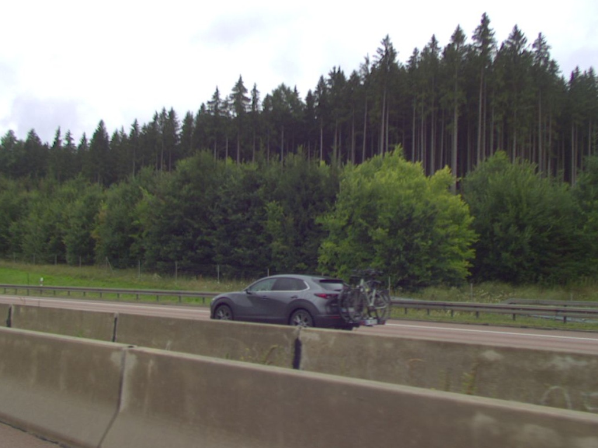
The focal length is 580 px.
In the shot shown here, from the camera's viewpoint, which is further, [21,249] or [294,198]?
[21,249]

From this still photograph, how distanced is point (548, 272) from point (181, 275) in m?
31.0

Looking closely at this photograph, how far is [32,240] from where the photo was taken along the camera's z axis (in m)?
69.7

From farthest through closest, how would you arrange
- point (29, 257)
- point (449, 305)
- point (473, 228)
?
point (29, 257), point (473, 228), point (449, 305)

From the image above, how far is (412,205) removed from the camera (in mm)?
38642

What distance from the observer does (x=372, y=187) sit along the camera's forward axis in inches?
1661

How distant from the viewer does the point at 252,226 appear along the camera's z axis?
47.2 metres

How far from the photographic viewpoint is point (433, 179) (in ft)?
141

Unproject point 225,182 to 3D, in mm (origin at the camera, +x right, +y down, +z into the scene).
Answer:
(-6783, -3666, 53806)

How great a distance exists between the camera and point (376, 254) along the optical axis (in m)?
39.3

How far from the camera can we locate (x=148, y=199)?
58.5 m

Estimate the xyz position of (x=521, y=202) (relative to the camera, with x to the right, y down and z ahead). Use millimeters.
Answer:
(15794, -1476, 42149)

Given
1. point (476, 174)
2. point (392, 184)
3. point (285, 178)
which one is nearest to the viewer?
point (392, 184)

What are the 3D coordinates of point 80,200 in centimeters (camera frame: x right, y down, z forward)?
(-2841, -300, 7488)

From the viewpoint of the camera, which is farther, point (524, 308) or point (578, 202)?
point (578, 202)

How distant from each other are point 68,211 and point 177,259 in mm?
24209

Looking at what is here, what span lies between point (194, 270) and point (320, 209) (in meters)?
13.7

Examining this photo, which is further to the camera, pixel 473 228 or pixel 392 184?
pixel 473 228

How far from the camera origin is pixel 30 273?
61088 millimetres

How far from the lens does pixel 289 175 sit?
5099 cm

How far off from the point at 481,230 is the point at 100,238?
40740 mm

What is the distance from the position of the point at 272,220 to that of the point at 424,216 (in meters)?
13.6

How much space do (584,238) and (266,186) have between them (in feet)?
79.7
